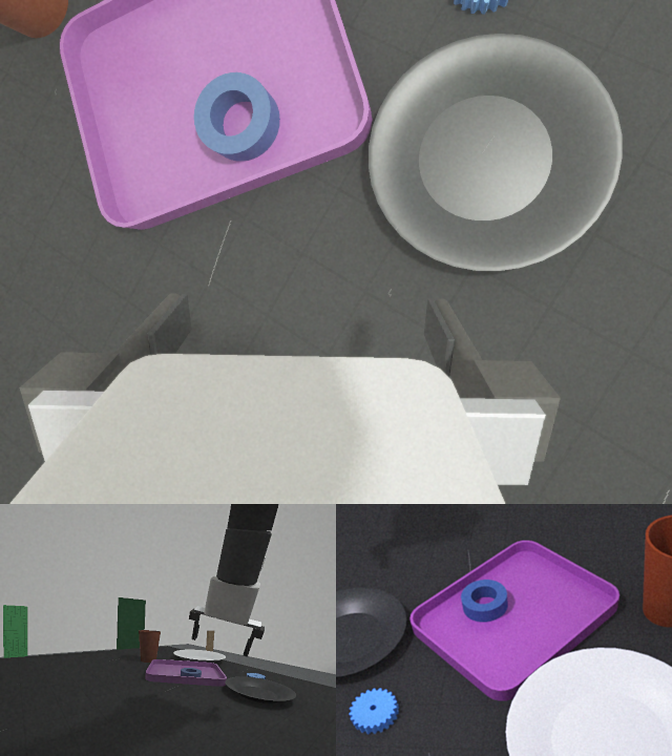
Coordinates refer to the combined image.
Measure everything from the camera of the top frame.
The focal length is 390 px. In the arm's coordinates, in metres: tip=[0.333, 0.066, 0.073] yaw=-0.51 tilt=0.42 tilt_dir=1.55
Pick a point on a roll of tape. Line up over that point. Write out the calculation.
Roll of tape: at (220, 106)
Spot straight below the gripper: (353, 294)
Error right in the picture ≈ -0.097 m
Error up in the picture ≈ 0.131 m
Picture right, in the arm's axes = (cos(yaw), sin(yaw)) = (cos(-0.51), sin(-0.51)) = (0.873, -0.488)
Picture up, in the arm's axes = (-sin(yaw), cos(yaw)) = (0.488, 0.873)
Move = error right × picture right + error up × picture up = -0.097 × (0.873, -0.488) + 0.131 × (0.488, 0.873) = (-0.021, 0.162) m
New position = tip + move = (0.333, 0.066) + (-0.021, 0.162) = (0.312, 0.228) m
Length of the move = √((-0.021)² + 0.162²) = 0.163 m
Lined up before the move (within 0.02 m)? 0.163 ≥ 0.02, so no
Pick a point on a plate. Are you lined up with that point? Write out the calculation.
Plate: at (494, 152)
Spot straight below the gripper: (353, 294)
Error right in the picture ≈ 0.091 m
Error up in the picture ≈ 0.094 m
Picture right, in the arm's axes = (cos(yaw), sin(yaw)) = (cos(-0.51), sin(-0.51)) = (0.873, -0.488)
Picture up, in the arm's axes = (-sin(yaw), cos(yaw)) = (0.488, 0.873)
Move = error right × picture right + error up × picture up = 0.091 × (0.873, -0.488) + 0.094 × (0.488, 0.873) = (0.125, 0.038) m
New position = tip + move = (0.333, 0.066) + (0.125, 0.038) = (0.458, 0.104) m
Length of the move = √(0.125² + 0.038²) = 0.131 m
Lined up (within 0.02 m)? 0.131 ≥ 0.02, so no
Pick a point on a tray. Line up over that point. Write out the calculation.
Tray: at (162, 78)
Spot straight below the gripper: (353, 294)
Error right in the picture ≈ -0.153 m
Error up in the picture ≈ 0.162 m
Picture right, in the arm's axes = (cos(yaw), sin(yaw)) = (cos(-0.51), sin(-0.51)) = (0.873, -0.488)
Picture up, in the arm's axes = (-sin(yaw), cos(yaw)) = (0.488, 0.873)
Move = error right × picture right + error up × picture up = -0.153 × (0.873, -0.488) + 0.162 × (0.488, 0.873) = (-0.055, 0.216) m
New position = tip + move = (0.333, 0.066) + (-0.055, 0.216) = (0.278, 0.282) m
Length of the move = √((-0.055)² + 0.216²) = 0.223 m
Lined up before the move (within 0.02 m)? 0.223 ≥ 0.02, so no
